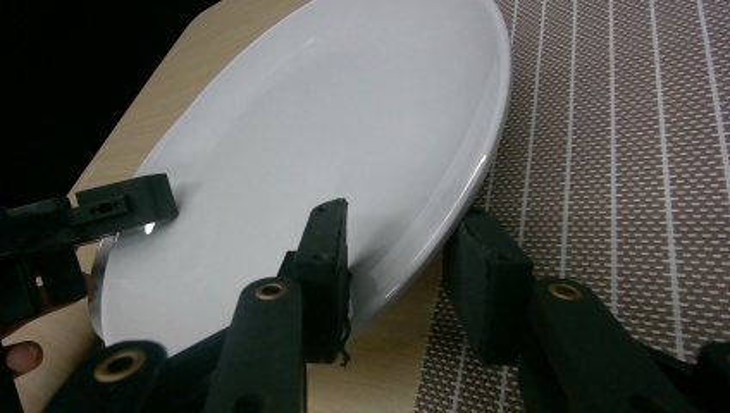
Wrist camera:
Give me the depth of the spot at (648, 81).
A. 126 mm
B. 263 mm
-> A
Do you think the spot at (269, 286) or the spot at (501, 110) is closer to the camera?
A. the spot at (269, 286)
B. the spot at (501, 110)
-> A
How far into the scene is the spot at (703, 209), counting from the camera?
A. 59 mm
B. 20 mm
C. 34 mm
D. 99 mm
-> D
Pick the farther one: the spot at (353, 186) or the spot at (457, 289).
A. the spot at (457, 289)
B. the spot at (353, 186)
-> B
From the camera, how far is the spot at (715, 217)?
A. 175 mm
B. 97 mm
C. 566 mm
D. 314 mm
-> B
